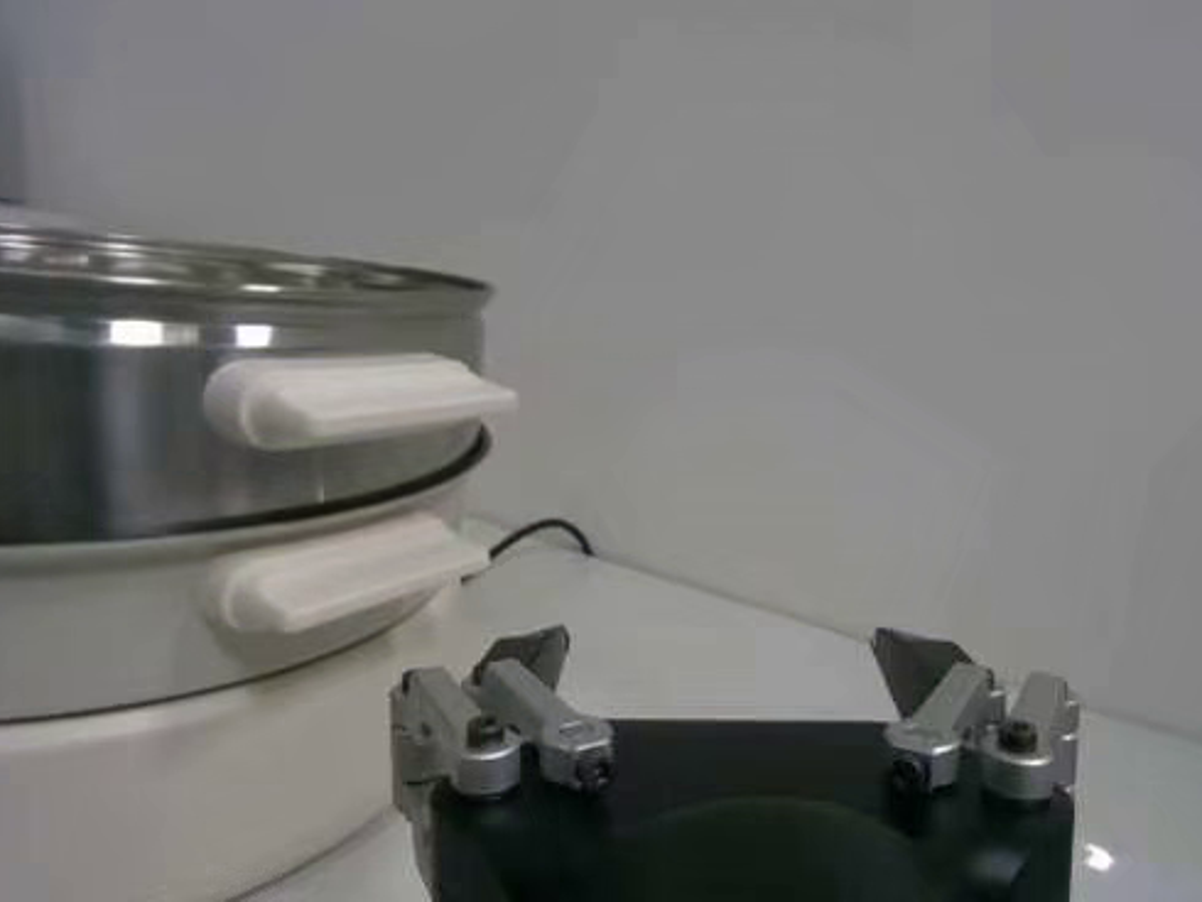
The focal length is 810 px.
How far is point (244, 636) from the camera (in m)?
0.249
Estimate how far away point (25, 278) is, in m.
0.198
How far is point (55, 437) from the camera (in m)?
0.209
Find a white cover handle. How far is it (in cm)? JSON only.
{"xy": [280, 403], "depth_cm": 21.5}
